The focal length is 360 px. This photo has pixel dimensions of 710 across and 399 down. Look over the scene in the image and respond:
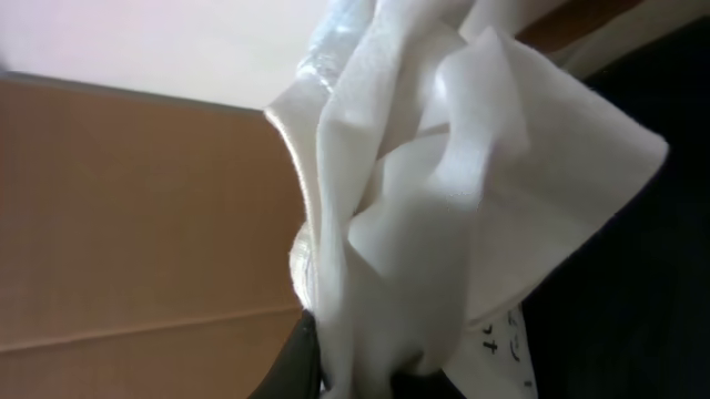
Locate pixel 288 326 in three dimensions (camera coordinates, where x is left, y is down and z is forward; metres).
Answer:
(0.074, 0.135, 0.384)

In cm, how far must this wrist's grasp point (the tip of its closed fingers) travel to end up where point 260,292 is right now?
30.4

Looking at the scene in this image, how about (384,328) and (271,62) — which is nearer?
(384,328)

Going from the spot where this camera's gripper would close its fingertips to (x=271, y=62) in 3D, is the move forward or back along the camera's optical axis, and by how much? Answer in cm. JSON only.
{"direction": "forward", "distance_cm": 22.4}

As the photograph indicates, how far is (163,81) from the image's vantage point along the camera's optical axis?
340mm

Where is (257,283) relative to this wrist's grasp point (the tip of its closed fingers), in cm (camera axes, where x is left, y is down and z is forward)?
(10.4, 5.3, 28.0)

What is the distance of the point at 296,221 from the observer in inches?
16.16

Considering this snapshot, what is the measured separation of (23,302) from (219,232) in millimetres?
154

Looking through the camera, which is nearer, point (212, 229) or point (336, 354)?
point (336, 354)

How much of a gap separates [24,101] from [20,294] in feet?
0.52

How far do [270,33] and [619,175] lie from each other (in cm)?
26.5

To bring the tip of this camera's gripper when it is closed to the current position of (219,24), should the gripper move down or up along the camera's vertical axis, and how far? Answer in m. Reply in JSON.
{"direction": "up", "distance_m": 0.167}

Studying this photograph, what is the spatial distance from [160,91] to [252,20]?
14.7cm

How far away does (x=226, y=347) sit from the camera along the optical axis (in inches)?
13.66

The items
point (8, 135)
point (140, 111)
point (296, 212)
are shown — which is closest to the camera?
point (8, 135)

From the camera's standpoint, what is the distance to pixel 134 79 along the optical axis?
33.1 cm

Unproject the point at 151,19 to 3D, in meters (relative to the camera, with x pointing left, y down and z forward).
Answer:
(0.154, -0.135, 0.266)

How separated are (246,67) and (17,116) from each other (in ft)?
0.62

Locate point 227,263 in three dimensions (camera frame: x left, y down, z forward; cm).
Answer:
(13.2, 6.4, 36.3)

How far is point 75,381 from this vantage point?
28.3 cm

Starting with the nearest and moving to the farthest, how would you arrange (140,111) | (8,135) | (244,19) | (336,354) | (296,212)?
(336,354)
(244,19)
(8,135)
(140,111)
(296,212)

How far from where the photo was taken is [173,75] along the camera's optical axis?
0.33 metres

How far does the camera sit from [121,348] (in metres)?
0.30

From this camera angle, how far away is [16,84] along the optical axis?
298 mm

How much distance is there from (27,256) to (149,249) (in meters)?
0.08

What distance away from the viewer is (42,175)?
29.6 cm

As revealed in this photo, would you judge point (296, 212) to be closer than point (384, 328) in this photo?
No
